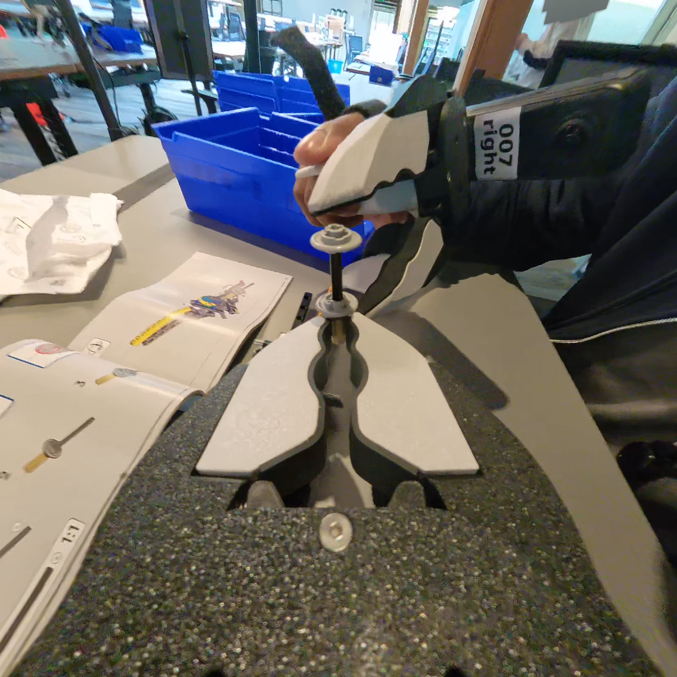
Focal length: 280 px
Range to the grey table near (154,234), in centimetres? 37.1 centimetres
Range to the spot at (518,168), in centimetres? 18.1 centimetres
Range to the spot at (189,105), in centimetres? 364.4 centimetres
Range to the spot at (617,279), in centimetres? 29.1 centimetres
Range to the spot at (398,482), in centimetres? 6.8 centimetres
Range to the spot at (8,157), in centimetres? 235.9 centimetres
